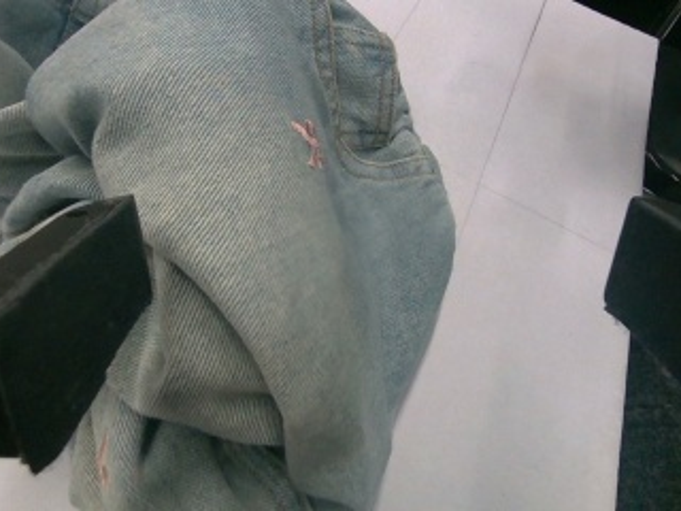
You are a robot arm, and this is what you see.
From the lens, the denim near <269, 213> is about 11.1 centimeters away.
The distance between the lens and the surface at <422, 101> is 30.5 centimeters.
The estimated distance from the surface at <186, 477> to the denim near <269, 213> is 7.7 centimeters.
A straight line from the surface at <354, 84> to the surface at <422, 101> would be 12.7 centimeters long.
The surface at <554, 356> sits 23.5 centimeters from the camera.
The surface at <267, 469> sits 14.2 centimeters from the camera.
